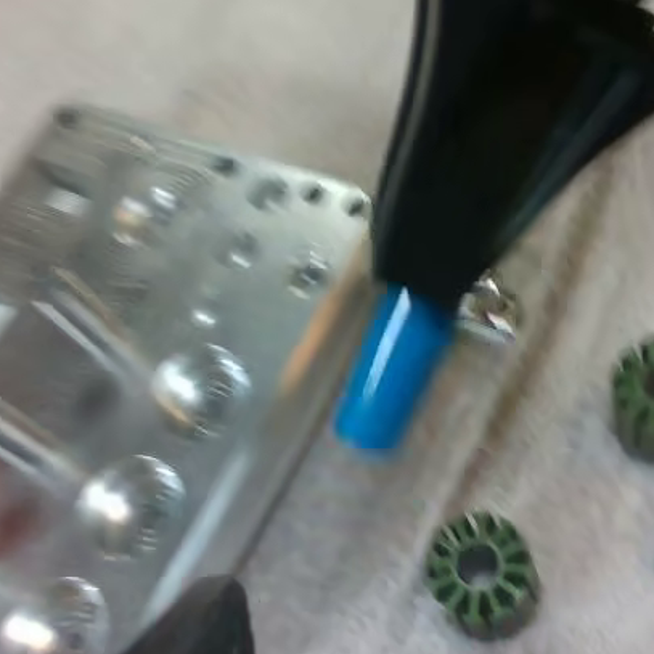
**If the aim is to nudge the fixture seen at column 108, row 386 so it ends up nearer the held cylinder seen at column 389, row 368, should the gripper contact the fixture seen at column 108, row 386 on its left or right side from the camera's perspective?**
left

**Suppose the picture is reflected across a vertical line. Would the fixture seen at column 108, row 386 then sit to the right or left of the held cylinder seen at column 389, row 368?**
right

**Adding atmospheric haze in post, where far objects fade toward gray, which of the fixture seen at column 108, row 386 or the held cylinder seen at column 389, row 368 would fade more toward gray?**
the fixture

